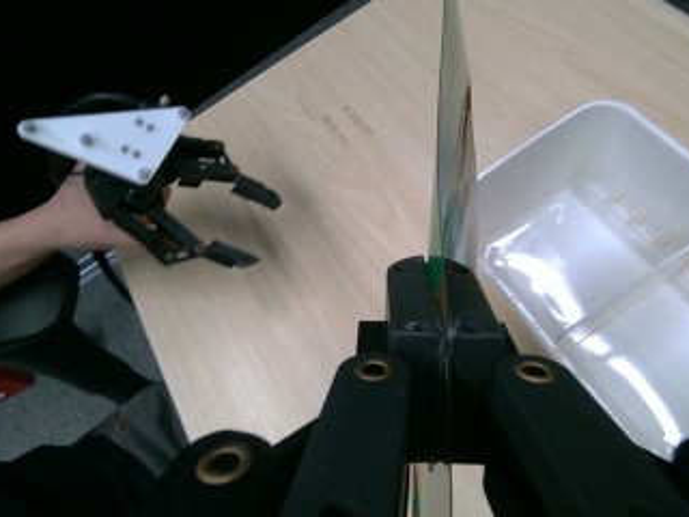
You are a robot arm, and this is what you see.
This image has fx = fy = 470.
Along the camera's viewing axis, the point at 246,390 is 40.5cm out.
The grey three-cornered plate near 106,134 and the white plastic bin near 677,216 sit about 38.7cm from each other.
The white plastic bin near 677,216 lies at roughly 31.6cm from the camera.
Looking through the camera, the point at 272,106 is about 52.9cm away.
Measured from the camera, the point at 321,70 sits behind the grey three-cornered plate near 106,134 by 23.1cm.
